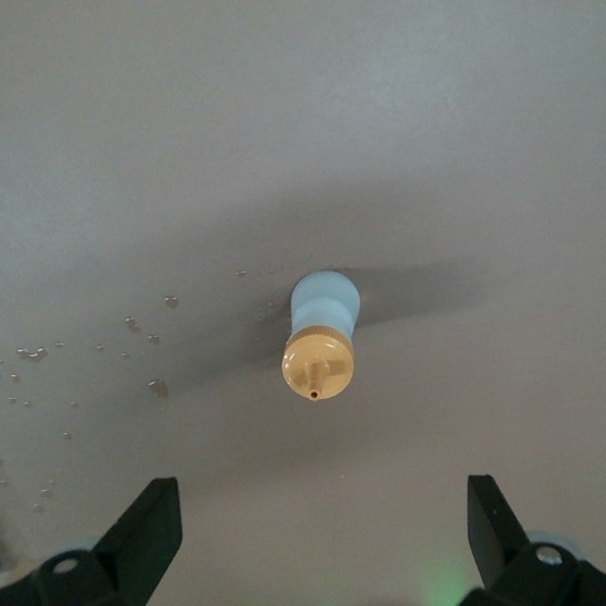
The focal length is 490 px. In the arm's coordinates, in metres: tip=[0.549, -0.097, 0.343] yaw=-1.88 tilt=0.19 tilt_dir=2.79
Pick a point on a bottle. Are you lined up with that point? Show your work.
Bottle: pixel (321, 332)
Where the gripper would land: (346, 258)
Gap right in the picture ≈ -0.015 m
Gap up in the picture ≈ -0.024 m
Picture right, in the arm's axes = (cos(yaw), sin(yaw)) = (cos(-1.88), sin(-1.88)) = (-0.304, -0.953)
Picture up, in the arm's axes = (-sin(yaw), cos(yaw)) = (0.953, -0.304)
Move = gap right × picture right + gap up × picture up = -0.015 × (-0.304, -0.953) + (-0.024) × (0.953, -0.304) = (-0.018, 0.022) m
Target = tip + move = (0.549, -0.097) + (-0.018, 0.022) = (0.531, -0.075) m
Distance to move = √((-0.018)² + 0.022²) = 0.028 m
Lined up (within 0.02 m)? 0.028 ≥ 0.02, so no
